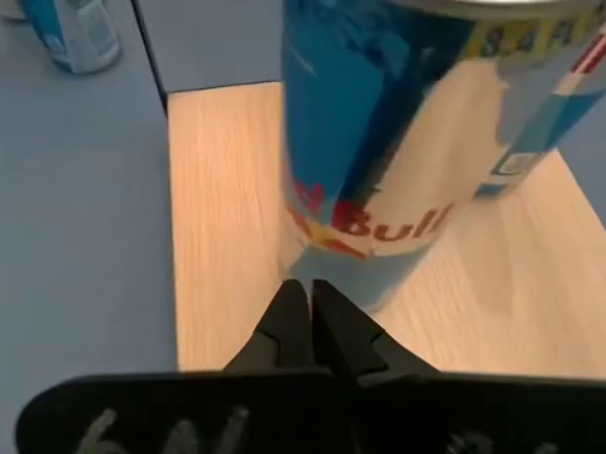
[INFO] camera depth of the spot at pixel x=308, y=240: 0.117 m
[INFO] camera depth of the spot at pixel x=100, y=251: 0.218 m
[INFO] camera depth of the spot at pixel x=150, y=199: 0.236 m
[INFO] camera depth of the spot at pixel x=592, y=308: 0.177 m
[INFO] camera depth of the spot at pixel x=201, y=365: 0.157 m
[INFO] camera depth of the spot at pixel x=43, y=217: 0.226 m
